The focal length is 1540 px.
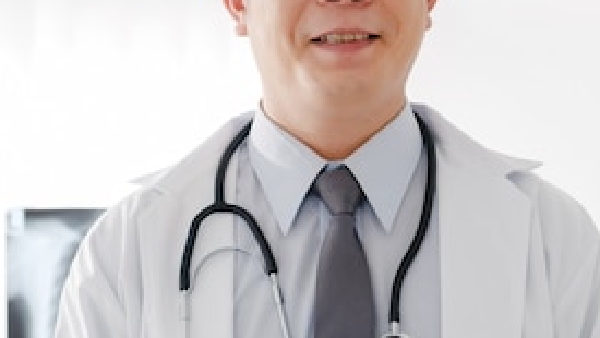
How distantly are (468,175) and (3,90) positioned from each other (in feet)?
5.03

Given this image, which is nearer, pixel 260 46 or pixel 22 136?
pixel 260 46

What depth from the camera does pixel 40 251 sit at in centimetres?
278

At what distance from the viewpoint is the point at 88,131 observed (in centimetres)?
285

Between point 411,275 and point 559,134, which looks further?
point 559,134

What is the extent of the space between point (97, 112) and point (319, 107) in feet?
4.90

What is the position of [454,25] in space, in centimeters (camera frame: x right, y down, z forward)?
(48, -45, 475)

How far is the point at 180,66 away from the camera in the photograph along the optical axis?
2877 mm

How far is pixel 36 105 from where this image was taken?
112 inches

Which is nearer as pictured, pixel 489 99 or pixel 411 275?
pixel 411 275

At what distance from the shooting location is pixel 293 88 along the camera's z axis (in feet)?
4.62

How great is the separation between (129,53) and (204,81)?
0.15 meters

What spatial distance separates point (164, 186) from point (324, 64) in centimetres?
23

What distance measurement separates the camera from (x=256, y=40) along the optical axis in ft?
4.71

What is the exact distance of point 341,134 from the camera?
146cm

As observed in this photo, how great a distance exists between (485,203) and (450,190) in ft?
0.12

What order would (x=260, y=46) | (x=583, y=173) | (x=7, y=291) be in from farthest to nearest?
(x=583, y=173) → (x=7, y=291) → (x=260, y=46)

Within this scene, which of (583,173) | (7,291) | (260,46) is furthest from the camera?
(583,173)

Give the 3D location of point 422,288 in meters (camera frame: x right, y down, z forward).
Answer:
(0.12, 0.11, 1.45)

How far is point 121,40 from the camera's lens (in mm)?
2901

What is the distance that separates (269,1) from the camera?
1395 millimetres

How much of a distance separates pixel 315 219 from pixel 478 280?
169mm

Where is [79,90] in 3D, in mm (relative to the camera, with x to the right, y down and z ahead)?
(-405, -144, 2865)
